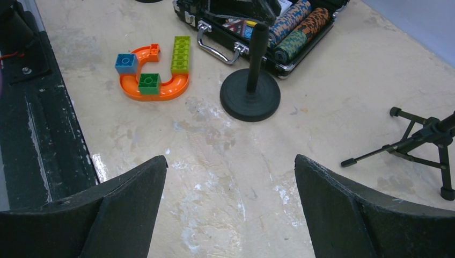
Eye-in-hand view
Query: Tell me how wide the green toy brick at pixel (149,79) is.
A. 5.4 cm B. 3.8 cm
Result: B.
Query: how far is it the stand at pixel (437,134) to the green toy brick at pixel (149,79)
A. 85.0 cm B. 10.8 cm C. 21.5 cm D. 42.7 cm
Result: D.
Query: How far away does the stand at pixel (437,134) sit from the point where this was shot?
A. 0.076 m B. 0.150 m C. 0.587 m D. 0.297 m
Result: D.
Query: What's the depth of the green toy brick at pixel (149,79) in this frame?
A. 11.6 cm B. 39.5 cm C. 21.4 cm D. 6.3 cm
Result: B.
